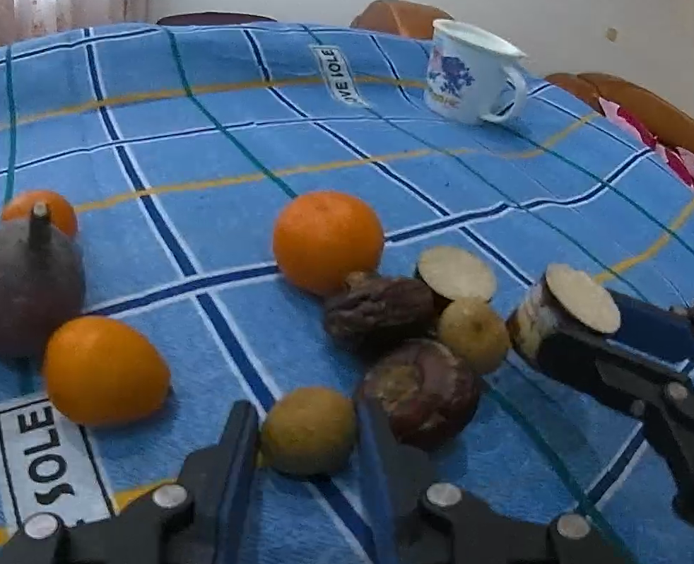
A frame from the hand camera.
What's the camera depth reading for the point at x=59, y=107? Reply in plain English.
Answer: Judging by eye, the point at x=59, y=107 is 11 inches from the camera.
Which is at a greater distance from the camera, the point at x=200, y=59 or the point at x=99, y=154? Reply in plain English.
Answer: In this photo, of the point at x=200, y=59 and the point at x=99, y=154, the more distant one is the point at x=200, y=59.
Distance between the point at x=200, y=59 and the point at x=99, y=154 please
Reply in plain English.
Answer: A string stretched from the point at x=200, y=59 to the point at x=99, y=154 would measure 6 inches.
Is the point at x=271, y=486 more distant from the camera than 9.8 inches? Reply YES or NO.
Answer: NO
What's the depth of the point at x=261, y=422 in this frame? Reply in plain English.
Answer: Relative to the camera, the point at x=261, y=422 sits at a depth of 5 inches.
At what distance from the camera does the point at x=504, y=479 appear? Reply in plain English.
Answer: The point at x=504, y=479 appears at a camera distance of 5 inches.
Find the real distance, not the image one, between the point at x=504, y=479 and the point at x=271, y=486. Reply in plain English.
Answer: The actual distance between the point at x=504, y=479 and the point at x=271, y=486 is close to 3 inches.
